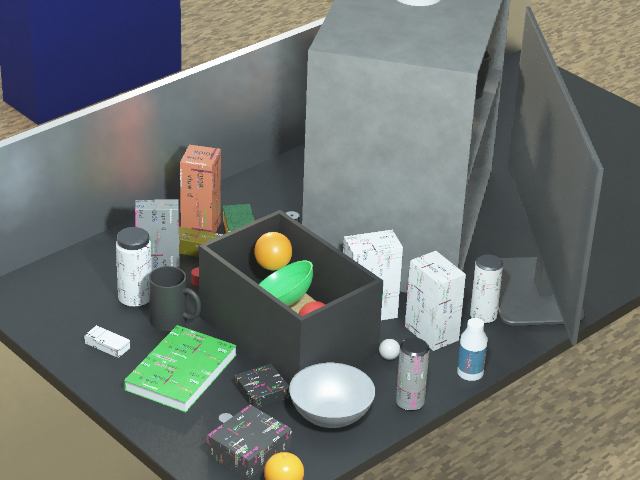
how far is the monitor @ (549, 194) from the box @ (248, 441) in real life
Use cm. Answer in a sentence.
The distance from the box @ (248, 441) to the monitor @ (549, 194) is 77 cm.

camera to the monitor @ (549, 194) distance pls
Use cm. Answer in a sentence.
The range from the camera to the monitor @ (549, 194) is 315 cm.

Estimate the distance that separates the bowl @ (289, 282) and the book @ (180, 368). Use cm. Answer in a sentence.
Going straight from the bowl @ (289, 282) to the book @ (180, 368) covers 28 cm.

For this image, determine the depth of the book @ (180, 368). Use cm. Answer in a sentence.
From the lens, the book @ (180, 368) is about 305 cm away.

